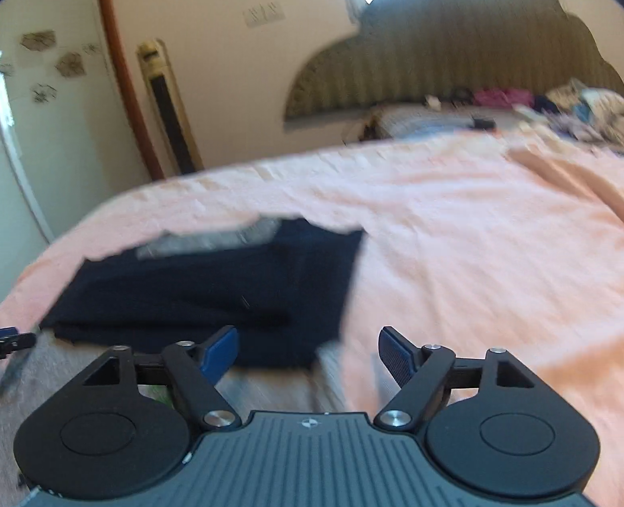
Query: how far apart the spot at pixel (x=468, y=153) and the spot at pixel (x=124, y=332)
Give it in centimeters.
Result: around 53.2 cm
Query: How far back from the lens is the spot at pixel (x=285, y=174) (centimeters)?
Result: around 51.2 cm
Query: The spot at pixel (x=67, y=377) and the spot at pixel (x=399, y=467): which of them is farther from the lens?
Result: the spot at pixel (x=67, y=377)
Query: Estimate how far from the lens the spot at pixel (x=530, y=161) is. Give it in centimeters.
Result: around 33.3 cm
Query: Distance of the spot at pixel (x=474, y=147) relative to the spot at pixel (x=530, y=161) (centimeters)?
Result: around 12.9 cm
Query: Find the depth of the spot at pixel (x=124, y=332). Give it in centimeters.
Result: around 23.3 cm
